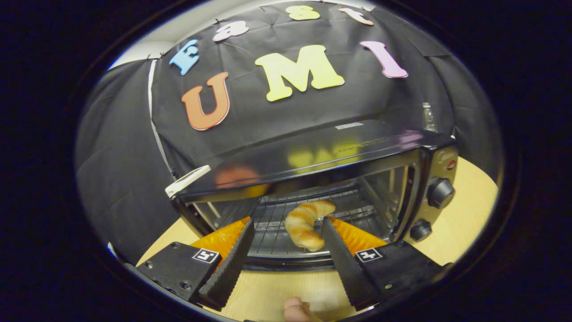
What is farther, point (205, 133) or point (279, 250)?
point (205, 133)

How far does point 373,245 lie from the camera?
0.075 meters

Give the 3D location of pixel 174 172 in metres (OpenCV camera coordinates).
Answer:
(-0.713, 0.065, 0.696)

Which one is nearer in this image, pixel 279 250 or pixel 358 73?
pixel 279 250

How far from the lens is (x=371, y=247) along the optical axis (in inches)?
2.83

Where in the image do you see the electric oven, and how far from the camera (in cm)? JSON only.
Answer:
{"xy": [321, 179], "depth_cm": 10.0}

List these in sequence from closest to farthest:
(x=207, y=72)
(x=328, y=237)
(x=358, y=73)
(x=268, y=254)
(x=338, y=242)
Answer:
(x=338, y=242), (x=328, y=237), (x=268, y=254), (x=358, y=73), (x=207, y=72)

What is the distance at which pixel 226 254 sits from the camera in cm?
7.4

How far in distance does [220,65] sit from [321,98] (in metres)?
0.559

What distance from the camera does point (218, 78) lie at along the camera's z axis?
524mm

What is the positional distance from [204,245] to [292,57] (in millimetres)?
757

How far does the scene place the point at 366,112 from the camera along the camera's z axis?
49.3 centimetres

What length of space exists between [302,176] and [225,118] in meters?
0.615

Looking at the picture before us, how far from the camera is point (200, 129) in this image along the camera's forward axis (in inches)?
23.64

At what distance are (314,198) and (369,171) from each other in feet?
0.766

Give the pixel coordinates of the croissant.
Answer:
(306, 221)

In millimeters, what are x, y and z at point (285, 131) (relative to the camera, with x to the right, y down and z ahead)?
(-5, -149, 576)

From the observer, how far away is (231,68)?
1.674ft

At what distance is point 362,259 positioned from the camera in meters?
0.058
